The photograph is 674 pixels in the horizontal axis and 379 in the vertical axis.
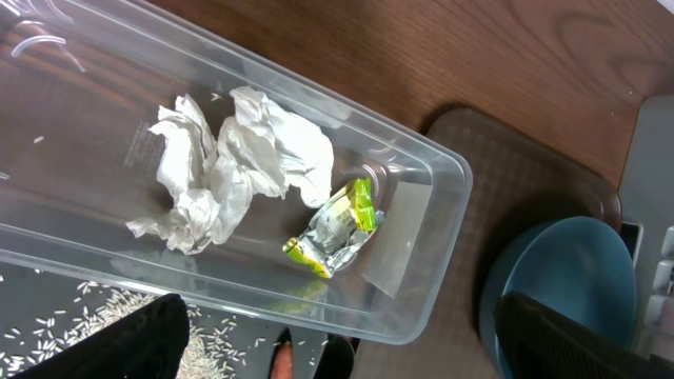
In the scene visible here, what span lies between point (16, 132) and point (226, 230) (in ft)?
0.50

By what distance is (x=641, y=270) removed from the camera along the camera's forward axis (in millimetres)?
387

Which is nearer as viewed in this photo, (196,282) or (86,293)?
(196,282)

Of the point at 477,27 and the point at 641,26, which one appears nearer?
the point at 477,27

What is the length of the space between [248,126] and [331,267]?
13.8 cm

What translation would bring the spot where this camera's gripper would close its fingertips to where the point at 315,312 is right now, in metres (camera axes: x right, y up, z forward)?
(-0.015, -0.045, 0.124)

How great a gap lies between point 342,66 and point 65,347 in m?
0.30

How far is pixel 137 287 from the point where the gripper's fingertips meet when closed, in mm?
121

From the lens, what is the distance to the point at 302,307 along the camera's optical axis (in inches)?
9.06

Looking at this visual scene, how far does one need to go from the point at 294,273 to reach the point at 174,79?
0.18m

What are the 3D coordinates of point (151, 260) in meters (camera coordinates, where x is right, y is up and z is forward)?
(-0.119, -0.044, 0.215)

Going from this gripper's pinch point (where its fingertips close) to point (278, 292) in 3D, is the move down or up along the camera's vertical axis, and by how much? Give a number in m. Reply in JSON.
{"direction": "down", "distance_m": 0.048}

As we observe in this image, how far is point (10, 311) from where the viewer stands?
0.23 meters

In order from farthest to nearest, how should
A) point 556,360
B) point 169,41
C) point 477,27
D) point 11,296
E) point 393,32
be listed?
point 477,27, point 393,32, point 11,296, point 169,41, point 556,360

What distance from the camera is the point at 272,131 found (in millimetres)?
226

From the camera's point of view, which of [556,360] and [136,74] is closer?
[556,360]

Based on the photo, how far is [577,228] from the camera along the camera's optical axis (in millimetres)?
368

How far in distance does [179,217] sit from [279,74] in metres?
0.12

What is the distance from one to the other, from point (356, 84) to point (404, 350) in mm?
257

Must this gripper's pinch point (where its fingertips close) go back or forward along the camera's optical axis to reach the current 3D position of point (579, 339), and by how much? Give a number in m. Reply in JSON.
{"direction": "back", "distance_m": 0.031}

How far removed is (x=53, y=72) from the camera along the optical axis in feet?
0.75

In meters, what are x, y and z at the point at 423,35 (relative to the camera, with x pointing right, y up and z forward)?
(0.080, 0.147, 0.323)

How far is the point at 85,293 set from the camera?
23.9 centimetres

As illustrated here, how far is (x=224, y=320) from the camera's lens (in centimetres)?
27.3

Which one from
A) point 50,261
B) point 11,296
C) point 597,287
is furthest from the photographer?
point 597,287

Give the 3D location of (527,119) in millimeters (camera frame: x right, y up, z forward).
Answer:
(206, 78, 373)

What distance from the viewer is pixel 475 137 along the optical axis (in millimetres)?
347
